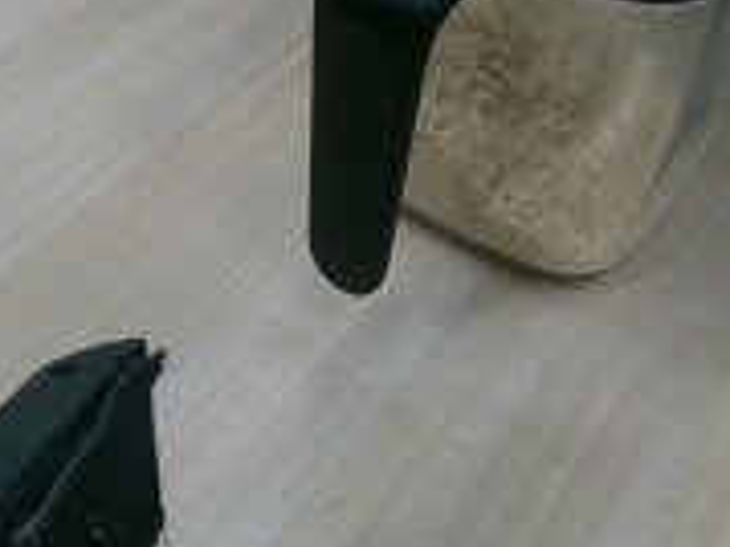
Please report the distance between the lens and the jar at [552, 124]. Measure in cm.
16 cm

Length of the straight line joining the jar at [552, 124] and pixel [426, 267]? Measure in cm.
4 cm

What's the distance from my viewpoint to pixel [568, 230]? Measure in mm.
172 mm

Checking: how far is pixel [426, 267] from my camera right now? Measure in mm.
185 mm

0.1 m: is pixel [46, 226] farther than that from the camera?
yes

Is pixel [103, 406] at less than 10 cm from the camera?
yes

